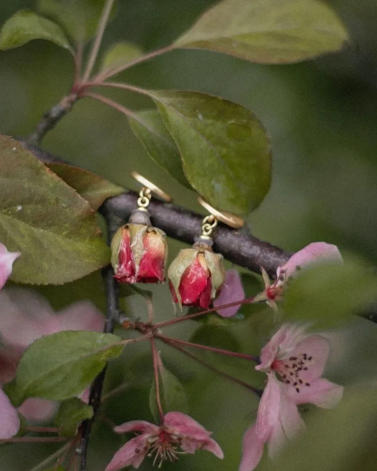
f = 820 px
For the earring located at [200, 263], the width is 0.012 meters.
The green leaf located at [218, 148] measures 0.023 meters across.
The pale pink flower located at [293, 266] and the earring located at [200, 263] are 0.023 meters apart.
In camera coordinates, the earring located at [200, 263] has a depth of 0.203 meters.
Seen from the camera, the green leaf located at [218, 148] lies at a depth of 0.213 meters.
